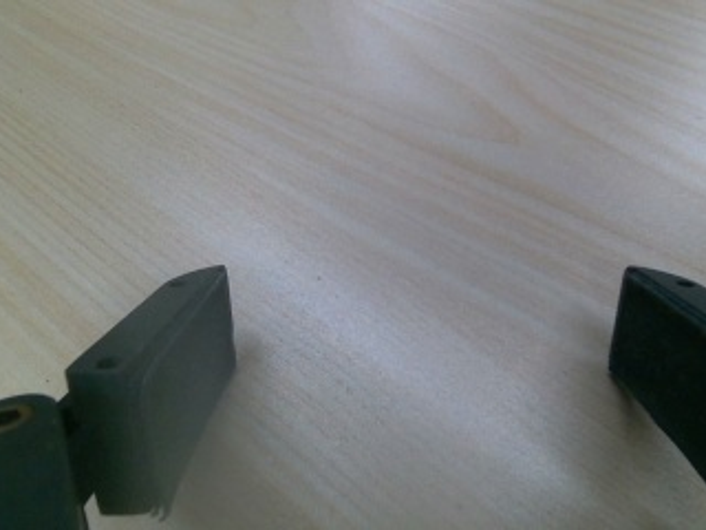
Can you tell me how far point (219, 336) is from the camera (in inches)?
3.46

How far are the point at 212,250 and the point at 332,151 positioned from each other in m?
0.043

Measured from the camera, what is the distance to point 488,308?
0.363 feet

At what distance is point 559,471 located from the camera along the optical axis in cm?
9.4

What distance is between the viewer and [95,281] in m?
0.121

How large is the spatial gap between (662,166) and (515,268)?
53mm

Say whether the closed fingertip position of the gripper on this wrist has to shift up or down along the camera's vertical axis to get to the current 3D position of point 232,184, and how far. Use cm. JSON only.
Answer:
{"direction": "up", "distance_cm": 2.8}

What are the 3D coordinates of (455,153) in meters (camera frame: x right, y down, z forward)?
(0.029, -0.031, 0.132)

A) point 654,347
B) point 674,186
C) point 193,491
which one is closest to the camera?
point 654,347

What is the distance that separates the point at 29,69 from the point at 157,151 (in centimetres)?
6.1

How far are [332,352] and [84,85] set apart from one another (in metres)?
0.119

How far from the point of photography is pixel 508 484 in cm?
9.4

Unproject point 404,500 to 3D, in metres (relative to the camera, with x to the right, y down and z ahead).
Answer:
(0.010, 0.046, 0.094)

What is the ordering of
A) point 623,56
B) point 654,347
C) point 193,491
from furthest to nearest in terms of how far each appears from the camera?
point 623,56 > point 193,491 > point 654,347

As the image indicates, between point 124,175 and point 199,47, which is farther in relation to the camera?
point 199,47

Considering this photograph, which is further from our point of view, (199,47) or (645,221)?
(199,47)

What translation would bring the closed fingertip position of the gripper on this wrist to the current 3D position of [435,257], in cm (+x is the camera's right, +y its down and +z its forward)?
(0.6, -0.8, 0.6)

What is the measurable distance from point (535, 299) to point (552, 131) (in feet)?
0.174

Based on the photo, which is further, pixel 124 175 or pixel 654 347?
pixel 124 175

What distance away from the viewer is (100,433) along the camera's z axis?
2.47 inches

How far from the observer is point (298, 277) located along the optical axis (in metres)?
0.118

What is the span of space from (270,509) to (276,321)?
0.039 meters

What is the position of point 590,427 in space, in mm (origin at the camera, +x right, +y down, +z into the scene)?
(50, 34, 97)

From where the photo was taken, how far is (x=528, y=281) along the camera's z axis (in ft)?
0.370

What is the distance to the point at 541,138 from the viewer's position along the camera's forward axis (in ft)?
0.434

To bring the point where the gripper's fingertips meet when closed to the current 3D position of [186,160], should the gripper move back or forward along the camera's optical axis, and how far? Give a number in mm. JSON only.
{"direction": "forward", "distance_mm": 25}

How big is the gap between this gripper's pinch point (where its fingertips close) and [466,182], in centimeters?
3.6
